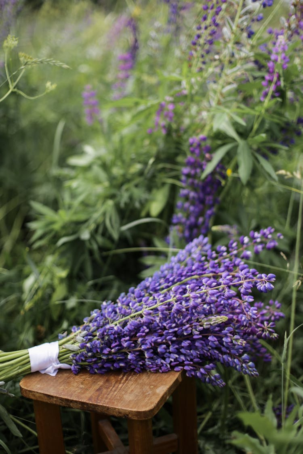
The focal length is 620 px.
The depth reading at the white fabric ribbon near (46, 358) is 1111mm.
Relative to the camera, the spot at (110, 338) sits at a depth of 1095mm.
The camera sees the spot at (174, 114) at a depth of 1557mm.
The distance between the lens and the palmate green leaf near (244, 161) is 1363mm.
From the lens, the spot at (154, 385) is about 1062mm away.
